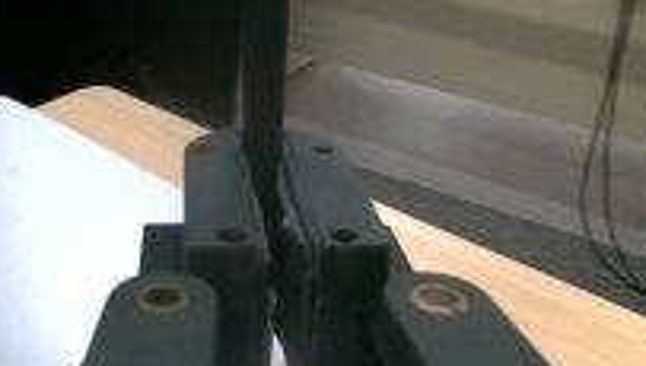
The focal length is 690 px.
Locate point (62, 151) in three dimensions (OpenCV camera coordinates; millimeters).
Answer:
(-198, -24, 501)

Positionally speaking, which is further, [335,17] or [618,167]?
[335,17]

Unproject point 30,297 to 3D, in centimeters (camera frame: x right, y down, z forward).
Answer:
(-16.3, 6.5, 36.8)

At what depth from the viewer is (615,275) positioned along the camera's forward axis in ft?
4.860

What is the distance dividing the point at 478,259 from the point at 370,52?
122.1cm

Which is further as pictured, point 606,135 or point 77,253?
point 606,135

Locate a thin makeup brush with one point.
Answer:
(262, 4)

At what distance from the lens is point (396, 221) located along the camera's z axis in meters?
0.481

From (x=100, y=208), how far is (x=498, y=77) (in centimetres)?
117.5

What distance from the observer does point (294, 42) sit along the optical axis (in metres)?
1.735

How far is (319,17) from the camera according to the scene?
1655 millimetres

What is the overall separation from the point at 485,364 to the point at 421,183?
5.432 ft

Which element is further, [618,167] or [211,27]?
[618,167]

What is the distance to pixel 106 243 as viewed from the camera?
412 millimetres

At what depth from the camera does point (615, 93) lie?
137.8cm

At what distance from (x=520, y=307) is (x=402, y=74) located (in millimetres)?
1231

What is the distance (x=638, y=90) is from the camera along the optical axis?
1.359 meters

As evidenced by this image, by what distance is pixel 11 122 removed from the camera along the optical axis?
537mm
